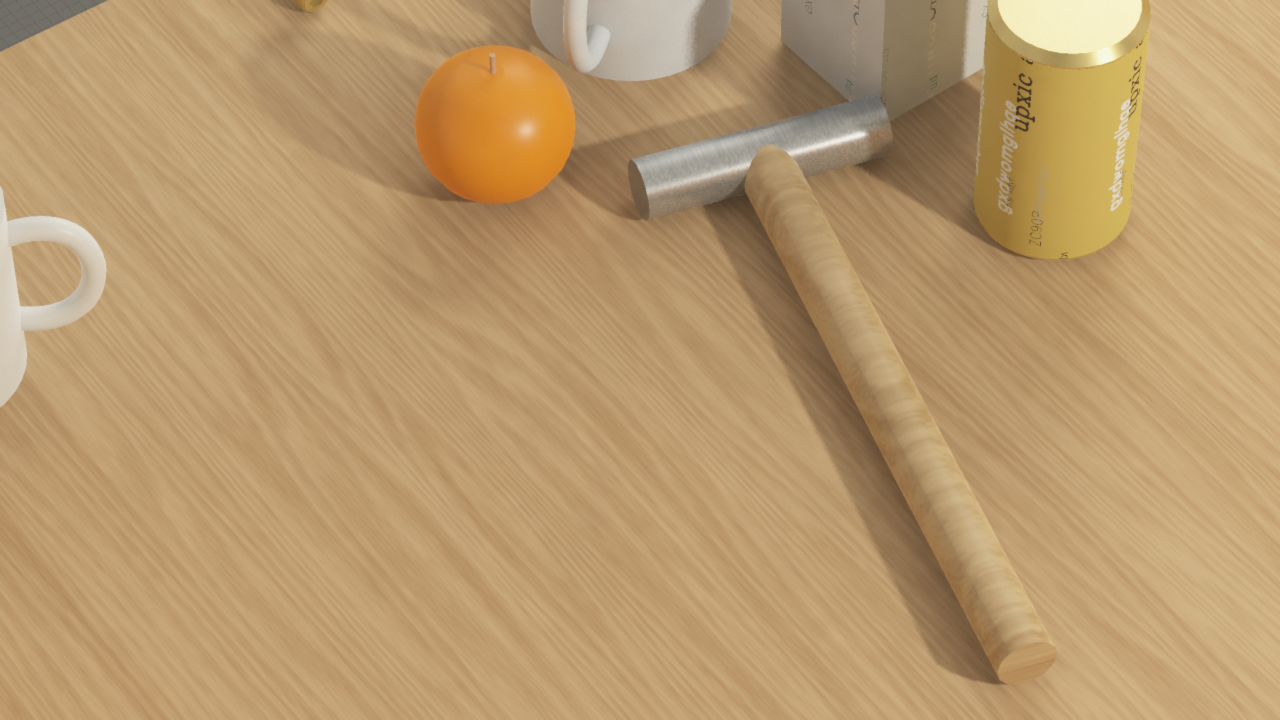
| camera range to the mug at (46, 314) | 2.0m. |
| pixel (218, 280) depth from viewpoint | 2.0m. |
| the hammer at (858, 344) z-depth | 1.9m. |
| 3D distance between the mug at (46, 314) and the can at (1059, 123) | 0.4m. |
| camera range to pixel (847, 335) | 2.0m. |
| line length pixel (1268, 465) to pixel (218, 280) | 0.4m. |
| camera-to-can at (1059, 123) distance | 1.9m. |
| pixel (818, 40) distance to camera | 2.1m. |
